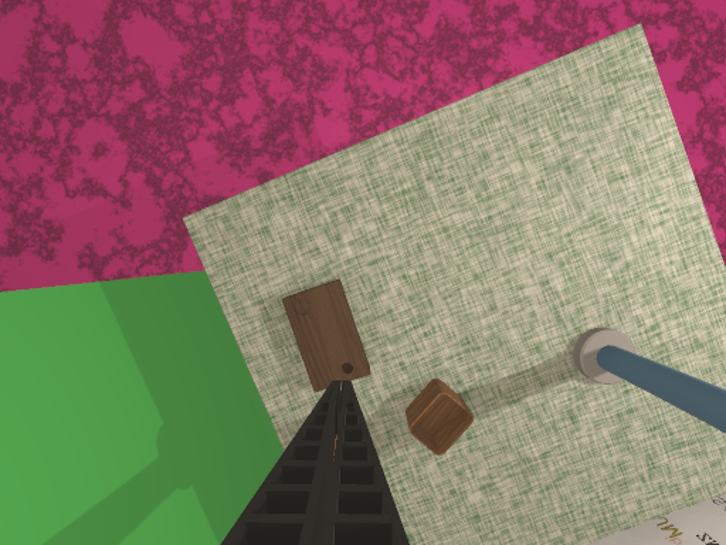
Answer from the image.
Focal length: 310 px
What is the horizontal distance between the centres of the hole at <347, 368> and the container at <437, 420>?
16.5 cm.
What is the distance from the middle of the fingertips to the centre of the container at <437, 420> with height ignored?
22.6 cm.
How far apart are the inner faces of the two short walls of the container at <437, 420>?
8.0 cm.
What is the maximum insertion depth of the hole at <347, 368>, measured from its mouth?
1.9 cm.
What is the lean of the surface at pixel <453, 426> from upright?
2°.
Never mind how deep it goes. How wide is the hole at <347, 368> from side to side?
1.8 cm.
